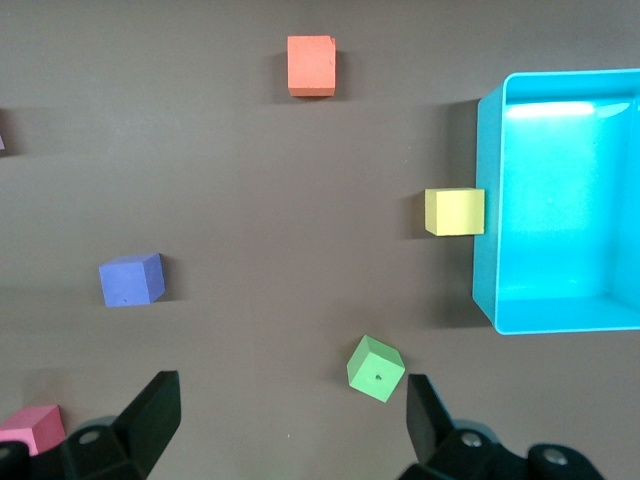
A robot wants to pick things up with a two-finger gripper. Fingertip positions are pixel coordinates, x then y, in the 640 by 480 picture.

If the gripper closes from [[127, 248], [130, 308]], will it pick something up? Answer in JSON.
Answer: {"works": true}

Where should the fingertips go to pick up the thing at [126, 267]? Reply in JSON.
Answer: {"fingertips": [[131, 249], [139, 307]]}

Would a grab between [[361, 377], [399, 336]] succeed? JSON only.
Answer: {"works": false, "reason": "finger_hits_object"}

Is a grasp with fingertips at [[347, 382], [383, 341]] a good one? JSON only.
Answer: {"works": true}

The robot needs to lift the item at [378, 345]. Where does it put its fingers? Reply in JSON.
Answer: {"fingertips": [[345, 360], [401, 373]]}

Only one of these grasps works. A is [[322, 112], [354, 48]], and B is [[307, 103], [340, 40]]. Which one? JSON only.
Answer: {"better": "B", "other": "slips"}

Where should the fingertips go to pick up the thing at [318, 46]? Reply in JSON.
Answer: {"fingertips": [[282, 69], [341, 69]]}

